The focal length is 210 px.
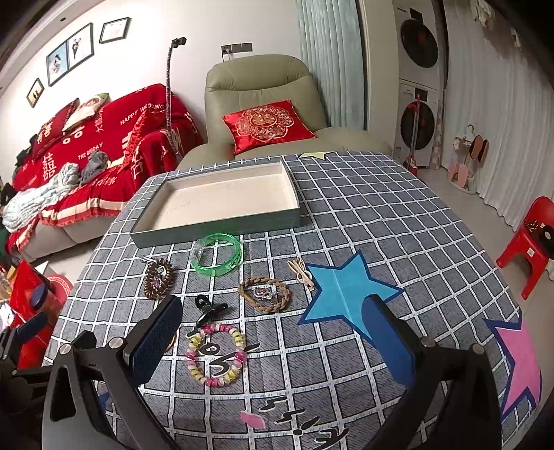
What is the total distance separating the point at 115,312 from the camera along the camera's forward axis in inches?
9.07

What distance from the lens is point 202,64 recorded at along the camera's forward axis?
1252 millimetres

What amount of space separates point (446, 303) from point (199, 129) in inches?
74.78

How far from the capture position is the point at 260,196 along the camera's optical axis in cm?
40.9

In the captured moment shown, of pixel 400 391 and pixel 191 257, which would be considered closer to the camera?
pixel 400 391

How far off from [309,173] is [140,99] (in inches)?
61.77

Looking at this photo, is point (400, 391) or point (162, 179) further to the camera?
point (162, 179)

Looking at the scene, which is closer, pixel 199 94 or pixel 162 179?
pixel 162 179

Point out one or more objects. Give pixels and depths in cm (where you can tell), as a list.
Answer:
- green bangle [216, 254]
- tan braided bracelet [264, 294]
- worktop [398, 215]: 33.3 cm
- blue star [342, 290]: 23.7 cm
- dark brown coil bracelet [158, 278]
- tray [221, 197]: 42.2 cm

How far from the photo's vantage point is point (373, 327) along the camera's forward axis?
87 millimetres

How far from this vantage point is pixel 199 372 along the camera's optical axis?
0.174 meters

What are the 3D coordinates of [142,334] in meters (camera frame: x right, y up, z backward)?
(-0.052, -0.039, -0.067)

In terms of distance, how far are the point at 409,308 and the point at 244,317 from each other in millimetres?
192

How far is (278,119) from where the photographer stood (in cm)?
100.0

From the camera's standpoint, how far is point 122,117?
1.163 meters

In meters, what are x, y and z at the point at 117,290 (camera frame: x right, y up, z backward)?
(-0.239, -0.084, -0.261)

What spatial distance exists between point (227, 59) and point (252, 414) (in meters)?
2.002

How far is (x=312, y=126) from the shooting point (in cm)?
122.7
